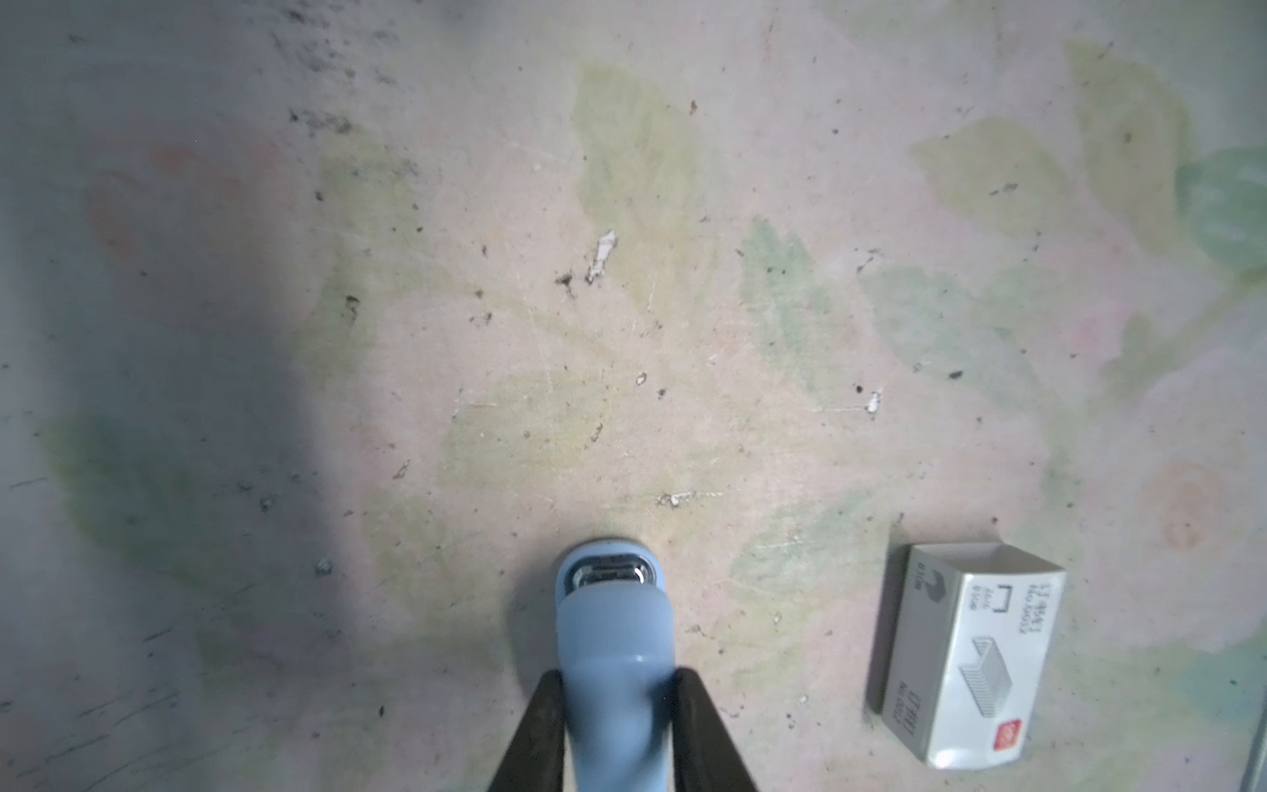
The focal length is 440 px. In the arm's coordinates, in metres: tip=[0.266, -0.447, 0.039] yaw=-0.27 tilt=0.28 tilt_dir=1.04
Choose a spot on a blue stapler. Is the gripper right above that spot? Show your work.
Blue stapler: pixel (611, 618)
Going straight down, the gripper lands at: (612, 689)
Offset right in the picture ≈ -0.001 m
Offset up in the picture ≈ 0.017 m
Picture right, in the arm's axes = (cos(yaw), sin(yaw)) = (cos(-0.27), sin(-0.27)) = (0.964, -0.267)
Picture up, in the arm's axes = (-sin(yaw), cos(yaw)) = (0.267, 0.964)
Move = offset right × picture right + offset up × picture up = -0.001 × (0.964, -0.267) + 0.017 × (0.267, 0.964) = (0.004, 0.017) m
New position = tip + move = (0.266, -0.447) + (0.004, 0.017) = (0.270, -0.430) m
Length of the move = √(0.004² + 0.017²) = 0.017 m
Lined up (within 0.02 m)? 0.017 < 0.02, so yes
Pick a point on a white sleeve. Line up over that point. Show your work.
White sleeve: pixel (974, 659)
Going straight down, the gripper lands at: (612, 689)
Offset right in the picture ≈ 0.096 m
Offset up in the picture ≈ -0.009 m (measured parallel to the ground, though from here the point appears above the landing spot)
Picture right, in the arm's axes = (cos(yaw), sin(yaw)) = (cos(-0.27), sin(-0.27)) = (0.964, -0.267)
Picture up, in the arm's axes = (-sin(yaw), cos(yaw)) = (0.267, 0.964)
Move = offset right × picture right + offset up × picture up = 0.096 × (0.964, -0.267) + (-0.009) × (0.267, 0.964) = (0.090, -0.034) m
New position = tip + move = (0.266, -0.447) + (0.090, -0.034) = (0.356, -0.481) m
Length of the move = √(0.090² + (-0.034)²) = 0.096 m
Lined up before moving (within 0.02 m)? 0.096 ≥ 0.02, so no
